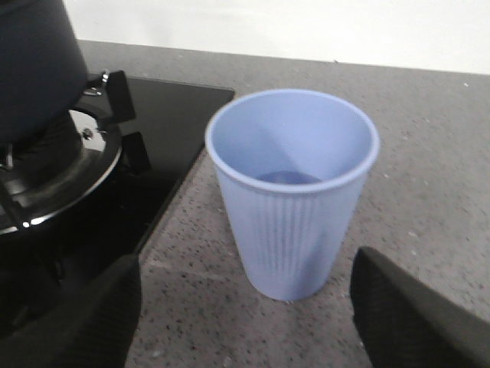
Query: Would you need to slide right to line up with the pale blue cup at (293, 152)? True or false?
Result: true
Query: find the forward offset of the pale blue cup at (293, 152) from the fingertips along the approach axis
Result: 124 millimetres in the pointing direction.
